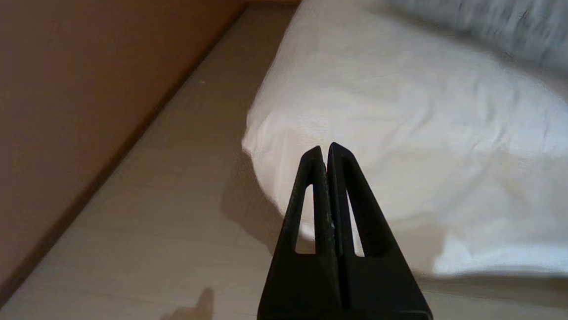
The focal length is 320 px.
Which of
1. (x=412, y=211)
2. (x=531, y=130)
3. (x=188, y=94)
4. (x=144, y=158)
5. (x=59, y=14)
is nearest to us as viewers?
(x=531, y=130)

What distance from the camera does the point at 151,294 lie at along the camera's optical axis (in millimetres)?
854

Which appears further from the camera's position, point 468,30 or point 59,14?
point 59,14

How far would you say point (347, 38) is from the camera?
1.997 ft

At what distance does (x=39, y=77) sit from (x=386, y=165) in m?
0.99

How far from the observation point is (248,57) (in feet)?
5.53

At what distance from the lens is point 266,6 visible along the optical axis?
2143 millimetres

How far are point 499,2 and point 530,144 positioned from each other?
0.761 ft

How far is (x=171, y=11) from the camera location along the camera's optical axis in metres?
1.52

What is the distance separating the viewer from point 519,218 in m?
0.49

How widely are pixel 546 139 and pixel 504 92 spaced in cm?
8.7

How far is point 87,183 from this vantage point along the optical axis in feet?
3.69

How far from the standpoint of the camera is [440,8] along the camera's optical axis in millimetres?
557

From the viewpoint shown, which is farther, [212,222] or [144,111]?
[144,111]

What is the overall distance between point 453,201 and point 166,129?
113.6 centimetres

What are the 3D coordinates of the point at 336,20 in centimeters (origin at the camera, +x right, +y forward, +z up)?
(11.1, 68.4, 29.2)

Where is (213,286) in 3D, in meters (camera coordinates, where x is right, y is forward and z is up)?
(-0.186, 0.848, -0.334)
